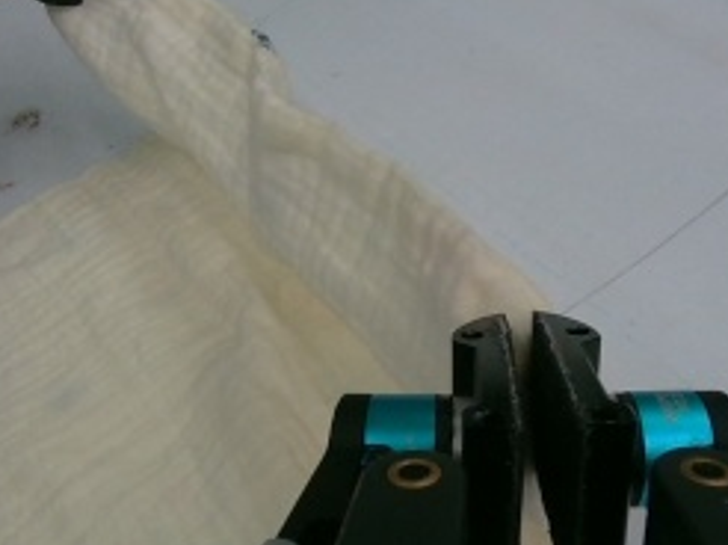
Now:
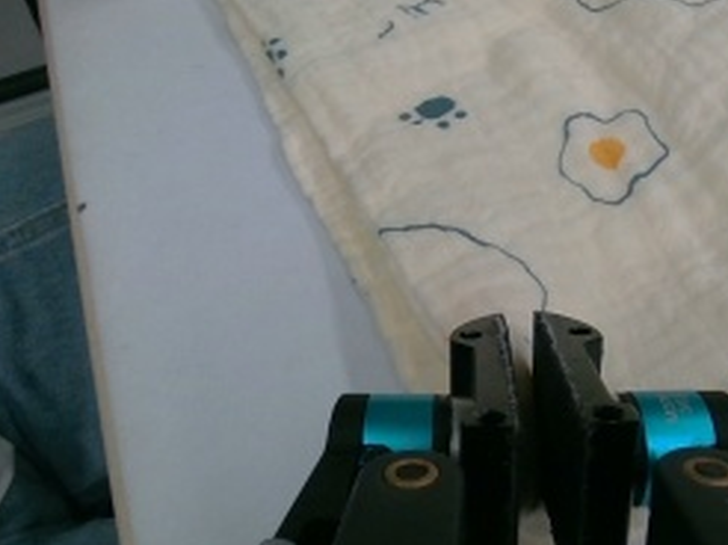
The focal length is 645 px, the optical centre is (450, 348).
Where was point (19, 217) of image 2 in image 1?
out of view
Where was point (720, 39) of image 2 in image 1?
[249, 433]
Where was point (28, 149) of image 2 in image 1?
out of view
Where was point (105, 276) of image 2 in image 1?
out of view
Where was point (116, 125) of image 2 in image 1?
out of view
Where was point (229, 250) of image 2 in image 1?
out of view
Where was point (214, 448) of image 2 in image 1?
out of view
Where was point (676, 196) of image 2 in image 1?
out of view
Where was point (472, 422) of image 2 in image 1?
on the gripper
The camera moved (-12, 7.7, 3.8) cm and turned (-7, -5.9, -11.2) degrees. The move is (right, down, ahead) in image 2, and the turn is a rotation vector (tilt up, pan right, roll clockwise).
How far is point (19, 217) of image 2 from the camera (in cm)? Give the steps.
Match in image 1: out of view, so can't triangulate
Estimated depth ≈ 29.8 cm
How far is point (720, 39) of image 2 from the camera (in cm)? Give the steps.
Match in image 1: (249, 433)
Lens distortion: small
Corrected for the turn = (249, 433) rotated by (7, 5.9, 11.2) degrees = (316, 320)
Shift in x = 316 − 720 = -404 px
Pixels from centre = 316 − 450 = -134 px
Depth = (focal length × move right − pixels from centre × move ahead) / shift = (645 × (-12) − (-134) × 3.8) / (-404) = (-7740 − (-509.2)) / (-404) = -7230.8 / (-404) = 17.9 cm
